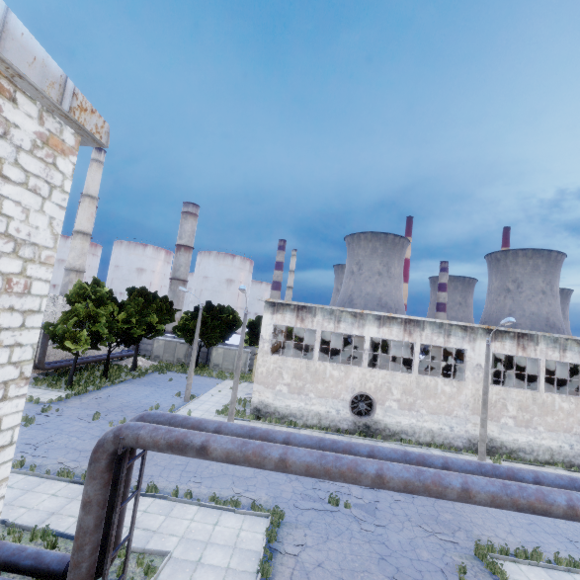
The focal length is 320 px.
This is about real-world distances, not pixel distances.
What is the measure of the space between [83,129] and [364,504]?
17954 millimetres

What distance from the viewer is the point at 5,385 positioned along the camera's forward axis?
4.56m

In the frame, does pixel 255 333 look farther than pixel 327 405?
Yes

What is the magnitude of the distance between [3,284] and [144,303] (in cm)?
3516

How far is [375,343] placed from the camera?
5198 cm

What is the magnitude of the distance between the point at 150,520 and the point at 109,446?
7.25 m

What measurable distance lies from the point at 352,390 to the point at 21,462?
2100 cm

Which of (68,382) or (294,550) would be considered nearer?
(294,550)

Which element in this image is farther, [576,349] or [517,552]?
[576,349]

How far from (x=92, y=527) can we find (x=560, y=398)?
31550 mm

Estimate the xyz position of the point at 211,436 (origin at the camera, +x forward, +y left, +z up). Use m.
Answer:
(7.68, 1.89, -3.54)

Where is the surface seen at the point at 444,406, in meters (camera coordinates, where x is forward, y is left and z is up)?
(25.57, -12.37, -9.39)

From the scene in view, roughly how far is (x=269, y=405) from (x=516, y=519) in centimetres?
1679

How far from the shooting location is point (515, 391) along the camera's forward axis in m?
25.4

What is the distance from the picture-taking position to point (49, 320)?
1282 inches

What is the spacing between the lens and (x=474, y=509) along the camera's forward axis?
54.3 ft

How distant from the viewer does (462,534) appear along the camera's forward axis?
46.8 feet

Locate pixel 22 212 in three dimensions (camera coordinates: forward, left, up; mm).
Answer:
(4477, 3819, 1096)

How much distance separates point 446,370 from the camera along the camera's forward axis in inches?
1704

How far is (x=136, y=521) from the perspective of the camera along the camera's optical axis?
12.3 m

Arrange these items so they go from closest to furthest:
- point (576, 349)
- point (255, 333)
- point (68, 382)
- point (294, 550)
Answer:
1. point (294, 550)
2. point (576, 349)
3. point (68, 382)
4. point (255, 333)

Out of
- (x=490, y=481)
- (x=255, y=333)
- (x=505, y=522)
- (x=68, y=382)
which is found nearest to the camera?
(x=490, y=481)

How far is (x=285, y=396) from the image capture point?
26388mm
